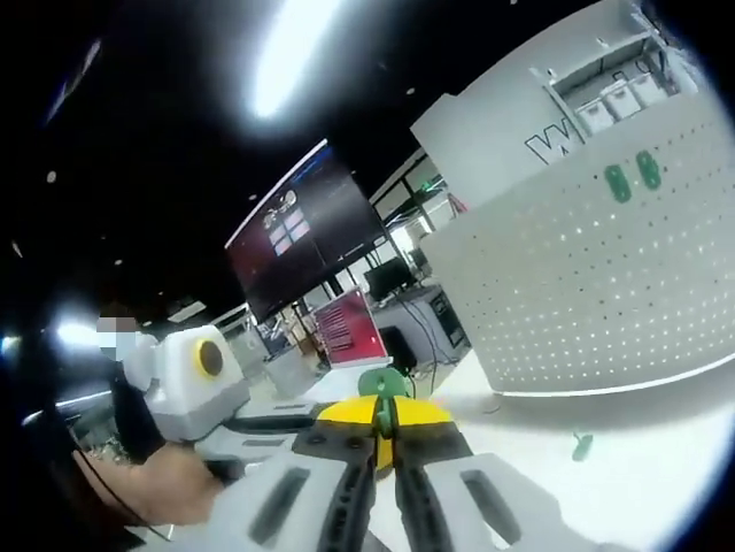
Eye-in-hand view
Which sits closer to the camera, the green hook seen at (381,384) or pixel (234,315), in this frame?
The nearer to the camera, of the green hook seen at (381,384) and pixel (234,315), is the green hook seen at (381,384).

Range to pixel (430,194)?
The camera sees pixel (430,194) at a depth of 3.88 m.

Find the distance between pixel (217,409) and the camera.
Along the camera's viewing axis, pixel (217,409) is 0.11 m out.

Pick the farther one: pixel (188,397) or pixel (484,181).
Of pixel (188,397) and pixel (484,181), the more remote from the camera is pixel (484,181).

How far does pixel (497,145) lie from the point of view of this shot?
The distance from the camera to pixel (497,145) is 2.18 m.

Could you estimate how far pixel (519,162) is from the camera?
Pixel (519,162) lies at roughly 2.11 m from the camera.

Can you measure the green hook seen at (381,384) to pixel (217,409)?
The green hook seen at (381,384) and pixel (217,409) are 0.11 m apart.

